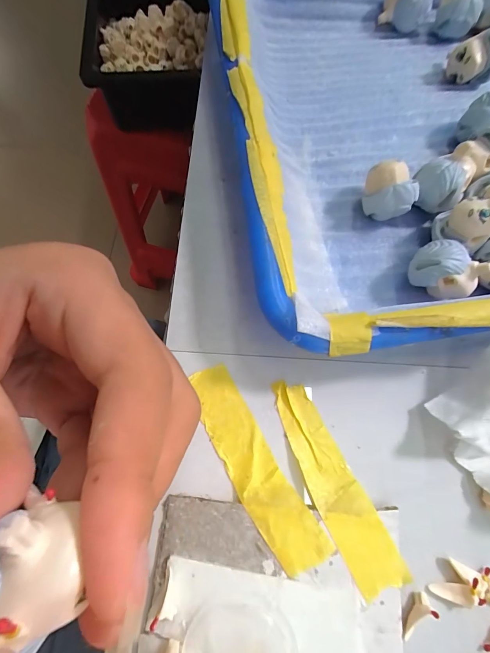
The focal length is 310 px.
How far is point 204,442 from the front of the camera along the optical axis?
126 mm

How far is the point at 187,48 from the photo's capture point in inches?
18.11

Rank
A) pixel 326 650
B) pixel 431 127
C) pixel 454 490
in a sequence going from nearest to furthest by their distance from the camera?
1. pixel 326 650
2. pixel 454 490
3. pixel 431 127

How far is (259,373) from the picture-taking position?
0.448 ft

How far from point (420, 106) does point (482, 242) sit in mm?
99

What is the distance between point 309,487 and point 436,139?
19.9 centimetres

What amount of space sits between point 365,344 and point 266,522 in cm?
7.7

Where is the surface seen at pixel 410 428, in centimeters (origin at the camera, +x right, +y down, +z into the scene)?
(7.2, 4.5, 13.1)

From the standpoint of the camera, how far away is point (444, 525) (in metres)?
0.119

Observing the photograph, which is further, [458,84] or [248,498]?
[458,84]

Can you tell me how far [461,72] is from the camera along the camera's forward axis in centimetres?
18.8

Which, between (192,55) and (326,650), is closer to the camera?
(326,650)

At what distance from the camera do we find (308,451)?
0.126 metres

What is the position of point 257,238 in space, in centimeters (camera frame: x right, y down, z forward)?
(0.5, -3.6, 13.0)

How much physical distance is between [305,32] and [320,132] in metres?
0.086

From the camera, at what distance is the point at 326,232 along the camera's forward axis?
0.158 meters

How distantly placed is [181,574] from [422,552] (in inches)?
3.62

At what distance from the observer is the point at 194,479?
0.398ft

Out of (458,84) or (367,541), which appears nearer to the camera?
(367,541)

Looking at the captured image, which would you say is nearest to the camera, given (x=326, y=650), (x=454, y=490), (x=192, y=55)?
(x=326, y=650)

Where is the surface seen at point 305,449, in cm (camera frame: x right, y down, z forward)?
(2.5, 5.2, 12.6)

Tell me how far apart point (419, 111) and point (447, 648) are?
10.00 inches

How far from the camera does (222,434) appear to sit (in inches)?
5.01
